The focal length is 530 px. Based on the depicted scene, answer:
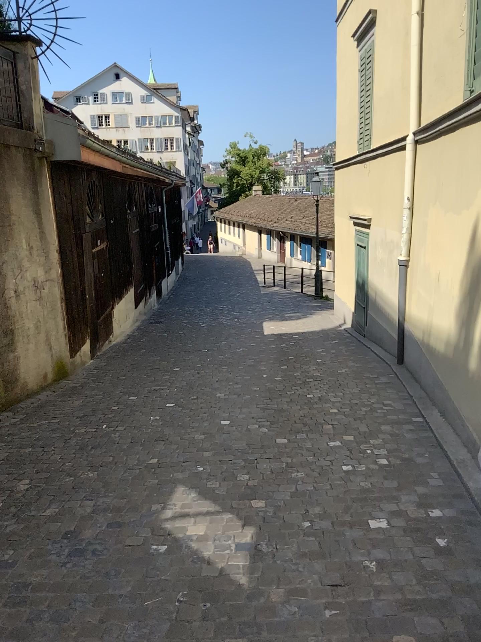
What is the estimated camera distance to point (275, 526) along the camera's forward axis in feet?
9.63

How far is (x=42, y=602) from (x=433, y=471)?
246cm

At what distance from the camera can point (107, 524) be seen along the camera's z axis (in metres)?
3.07

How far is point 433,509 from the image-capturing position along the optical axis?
9.93 feet

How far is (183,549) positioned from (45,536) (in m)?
0.83

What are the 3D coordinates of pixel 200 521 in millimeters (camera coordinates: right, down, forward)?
(-233, 1147, 3031)

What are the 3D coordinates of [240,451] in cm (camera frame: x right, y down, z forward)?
(-1, 103, 416)

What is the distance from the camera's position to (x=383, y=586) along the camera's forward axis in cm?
235

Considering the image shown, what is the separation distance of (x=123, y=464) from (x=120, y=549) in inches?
50.3

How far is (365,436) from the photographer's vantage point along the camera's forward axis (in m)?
4.31

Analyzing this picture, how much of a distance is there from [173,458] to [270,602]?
1.90 m

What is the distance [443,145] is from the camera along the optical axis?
180 inches

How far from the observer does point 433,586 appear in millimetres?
2340

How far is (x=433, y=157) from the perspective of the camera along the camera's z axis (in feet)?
16.0

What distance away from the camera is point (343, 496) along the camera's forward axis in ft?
10.7

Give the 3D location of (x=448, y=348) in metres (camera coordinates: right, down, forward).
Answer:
(1.74, 0.25, 4.49)
